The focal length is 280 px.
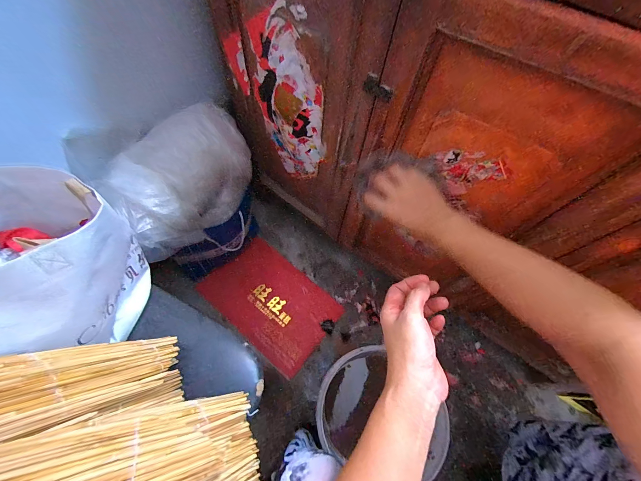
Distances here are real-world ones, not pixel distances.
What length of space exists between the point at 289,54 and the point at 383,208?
0.286m

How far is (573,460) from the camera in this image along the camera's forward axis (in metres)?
0.461

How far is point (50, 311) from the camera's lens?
0.293 metres

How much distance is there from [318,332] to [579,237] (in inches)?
25.43

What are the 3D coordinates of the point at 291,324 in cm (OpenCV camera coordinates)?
(-8.6, 25.4, 84.5)

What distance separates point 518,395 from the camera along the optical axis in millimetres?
779

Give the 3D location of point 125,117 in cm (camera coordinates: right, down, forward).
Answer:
(-37.7, -23.8, 54.2)

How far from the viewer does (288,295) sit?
0.889 meters

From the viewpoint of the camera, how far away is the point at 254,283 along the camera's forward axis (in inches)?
34.65

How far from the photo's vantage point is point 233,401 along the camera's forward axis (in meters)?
0.352

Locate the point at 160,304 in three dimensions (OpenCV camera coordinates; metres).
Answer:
(-0.256, 0.103, 0.449)

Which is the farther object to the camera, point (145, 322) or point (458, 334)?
point (458, 334)

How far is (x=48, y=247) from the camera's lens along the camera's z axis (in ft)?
0.844

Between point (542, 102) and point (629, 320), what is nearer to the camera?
point (629, 320)

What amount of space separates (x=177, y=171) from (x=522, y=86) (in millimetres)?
526

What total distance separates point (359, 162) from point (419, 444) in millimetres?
406

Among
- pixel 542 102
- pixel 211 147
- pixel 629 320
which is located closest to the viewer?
pixel 629 320

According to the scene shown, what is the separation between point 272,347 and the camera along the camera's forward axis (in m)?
0.806

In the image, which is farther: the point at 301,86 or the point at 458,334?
the point at 458,334

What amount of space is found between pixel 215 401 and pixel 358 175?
41.4 centimetres

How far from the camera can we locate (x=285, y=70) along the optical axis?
18.52 inches

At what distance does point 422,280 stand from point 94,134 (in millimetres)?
618

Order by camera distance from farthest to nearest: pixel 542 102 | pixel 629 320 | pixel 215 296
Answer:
pixel 215 296 → pixel 542 102 → pixel 629 320
